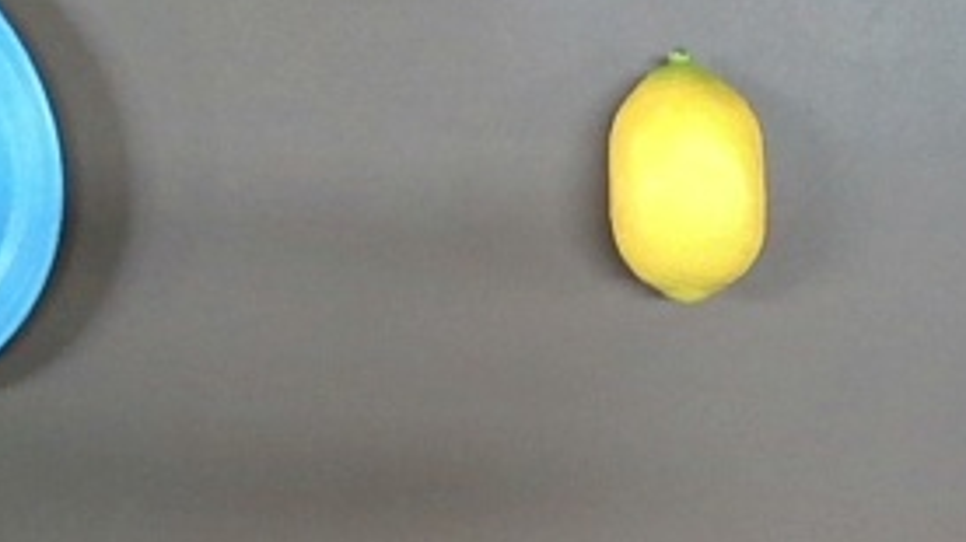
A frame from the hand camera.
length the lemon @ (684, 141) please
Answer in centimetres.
9.2cm.
